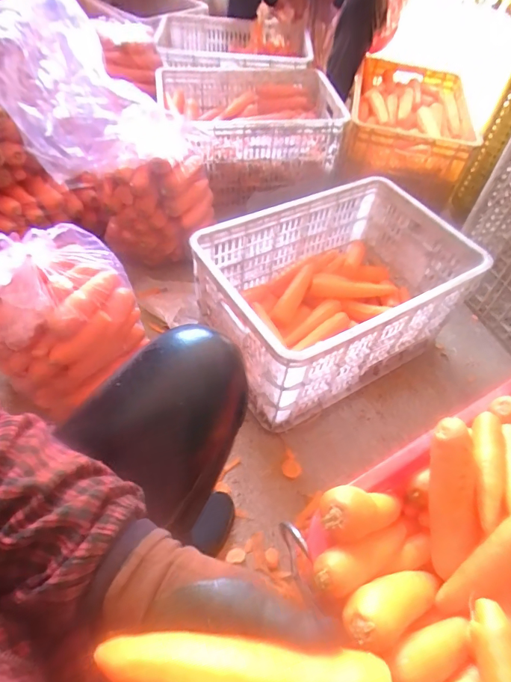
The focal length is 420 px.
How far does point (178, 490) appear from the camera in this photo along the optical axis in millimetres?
480

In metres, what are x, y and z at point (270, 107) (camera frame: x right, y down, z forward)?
(0.049, -0.781, 1.410)

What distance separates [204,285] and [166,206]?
0.977ft

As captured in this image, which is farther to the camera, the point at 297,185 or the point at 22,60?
the point at 297,185

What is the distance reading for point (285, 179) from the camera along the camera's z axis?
51.69 inches

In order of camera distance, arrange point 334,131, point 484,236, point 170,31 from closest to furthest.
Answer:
point 484,236 < point 334,131 < point 170,31

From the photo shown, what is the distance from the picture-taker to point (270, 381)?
73.6 centimetres

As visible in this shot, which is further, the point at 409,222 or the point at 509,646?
the point at 409,222

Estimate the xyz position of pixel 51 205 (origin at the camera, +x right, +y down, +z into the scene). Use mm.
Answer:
(-484, -322, 1002)

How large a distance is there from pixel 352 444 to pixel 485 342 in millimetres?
484

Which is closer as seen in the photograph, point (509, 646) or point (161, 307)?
point (509, 646)

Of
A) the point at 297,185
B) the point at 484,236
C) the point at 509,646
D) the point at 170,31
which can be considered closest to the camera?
the point at 509,646

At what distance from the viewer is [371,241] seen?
1109 mm

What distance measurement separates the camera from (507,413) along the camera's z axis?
1.824ft

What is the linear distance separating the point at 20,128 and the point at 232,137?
1.808 feet

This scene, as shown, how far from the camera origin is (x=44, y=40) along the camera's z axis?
2.930 feet

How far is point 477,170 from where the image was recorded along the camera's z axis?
4.345ft

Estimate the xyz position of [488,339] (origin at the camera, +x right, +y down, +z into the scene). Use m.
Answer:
(0.594, -0.005, 1.075)

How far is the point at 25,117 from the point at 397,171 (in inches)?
38.50

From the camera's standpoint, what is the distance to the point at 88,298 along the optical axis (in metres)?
0.673

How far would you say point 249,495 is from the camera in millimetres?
785

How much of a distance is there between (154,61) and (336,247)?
82.5 cm

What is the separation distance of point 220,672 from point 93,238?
67.8cm
